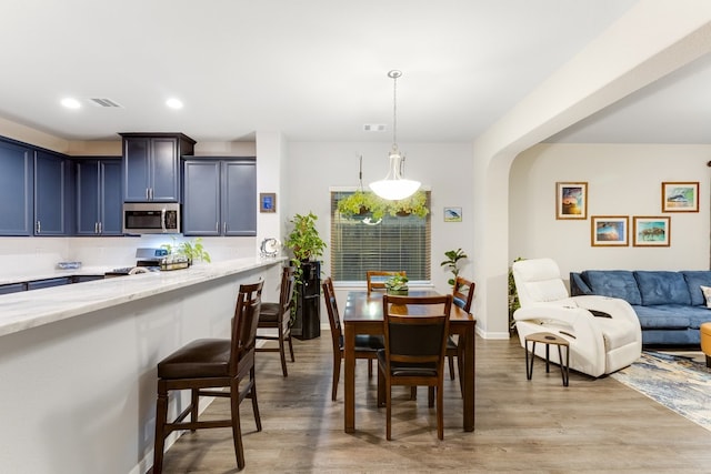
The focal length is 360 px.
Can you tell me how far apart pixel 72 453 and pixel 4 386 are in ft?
1.63

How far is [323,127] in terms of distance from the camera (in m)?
4.59

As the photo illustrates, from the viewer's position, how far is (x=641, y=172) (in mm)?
5410

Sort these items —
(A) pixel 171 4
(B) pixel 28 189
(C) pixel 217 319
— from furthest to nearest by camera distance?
(B) pixel 28 189 > (C) pixel 217 319 > (A) pixel 171 4

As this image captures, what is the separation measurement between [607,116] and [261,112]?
3.97m

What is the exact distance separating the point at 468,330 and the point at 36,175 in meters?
5.36

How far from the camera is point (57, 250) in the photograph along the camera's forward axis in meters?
5.06

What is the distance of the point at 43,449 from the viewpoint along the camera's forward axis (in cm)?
140

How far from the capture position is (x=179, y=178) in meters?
4.91

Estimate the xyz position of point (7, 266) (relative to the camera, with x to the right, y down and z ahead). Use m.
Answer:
(-4.24, 0.37, 4.39)

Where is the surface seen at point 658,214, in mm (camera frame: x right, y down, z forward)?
(4551, -334, 5414)

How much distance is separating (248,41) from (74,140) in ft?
13.8

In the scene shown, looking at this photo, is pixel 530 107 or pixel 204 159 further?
pixel 204 159

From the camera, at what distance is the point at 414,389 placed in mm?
3039

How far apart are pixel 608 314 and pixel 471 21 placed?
3413mm

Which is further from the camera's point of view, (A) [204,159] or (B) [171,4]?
(A) [204,159]

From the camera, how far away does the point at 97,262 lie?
5.27m

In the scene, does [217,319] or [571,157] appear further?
[571,157]

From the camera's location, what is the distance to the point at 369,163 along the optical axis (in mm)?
5336

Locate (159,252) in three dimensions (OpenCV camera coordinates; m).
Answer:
(-2.83, 0.22, 5.19)

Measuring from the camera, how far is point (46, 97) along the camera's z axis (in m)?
3.59

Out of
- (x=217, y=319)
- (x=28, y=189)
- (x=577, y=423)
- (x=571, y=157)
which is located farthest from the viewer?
(x=571, y=157)

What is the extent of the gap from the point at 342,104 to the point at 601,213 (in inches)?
169
